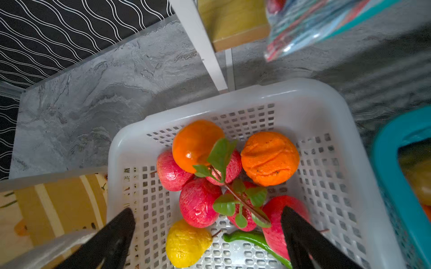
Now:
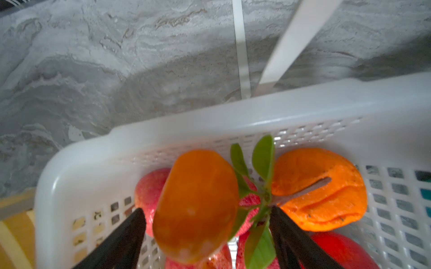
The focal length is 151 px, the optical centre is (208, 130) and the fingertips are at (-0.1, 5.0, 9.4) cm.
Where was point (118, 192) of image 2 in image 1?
[147, 161]
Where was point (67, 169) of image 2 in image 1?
[124, 137]
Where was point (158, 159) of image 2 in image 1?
[169, 139]
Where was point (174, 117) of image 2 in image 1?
[175, 109]
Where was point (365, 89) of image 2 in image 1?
[264, 89]
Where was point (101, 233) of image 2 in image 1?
[137, 180]
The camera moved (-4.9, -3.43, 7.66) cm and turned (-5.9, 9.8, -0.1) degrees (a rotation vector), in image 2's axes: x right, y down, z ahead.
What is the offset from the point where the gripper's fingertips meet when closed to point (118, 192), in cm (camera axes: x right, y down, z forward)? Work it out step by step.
In image 1: (147, 161)
Lens distortion: small
With the camera's turn undone = (147, 161) rotated by (5.9, -9.8, 0.1) degrees = (116, 147)
Shift in y = 147 - 192 = -45 px
Pixels from centre = 147 - 130 = 17 px
Depth = (focal length * move down - pixels from centre * move ahead) / shift = (151 * (-3.43) - 17 * 7.66) / (-45) = (-517.93 - 130.22) / (-45) = -648.15 / (-45) = 14.4 cm
Right of the camera ~ -8.6 cm
Down from the camera ~ 5.5 cm
Offset = (right, down, depth) - fingertips = (-8.6, 5.5, 14.4) - (-0.1, 5.0, 9.4) = (-8.5, 0.5, 5.0) cm
Would the fingertips close on that exact spot? no
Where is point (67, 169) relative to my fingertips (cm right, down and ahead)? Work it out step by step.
In image 1: (124, 137)
Lens distortion: small
With the camera's turn undone = (124, 137) rotated by (5.9, -9.8, 0.1) degrees = (86, 121)
Shift in y = 121 - 169 = -48 px
Pixels from centre = 121 - 130 = -9 px
Depth = (focal length * move down - pixels from centre * move ahead) / shift = (151 * (-3.43) - (-9) * 7.66) / (-48) = (-517.93 - (-68.94)) / (-48) = -448.99 / (-48) = 9.4 cm
Right of the camera = (x - centre x) * depth / focal length = (67 - 208) * 9.4 / 151 = -8.8 cm
Down from the camera = (y - centre y) * depth / focal length = (169 - 130) * 9.4 / 151 = 2.4 cm
Offset = (right, down, depth) - fingertips = (-8.8, 2.4, 9.4) - (-0.1, 5.0, 9.4) = (-8.7, -2.6, 0.0) cm
Would the fingertips close on that exact spot? no
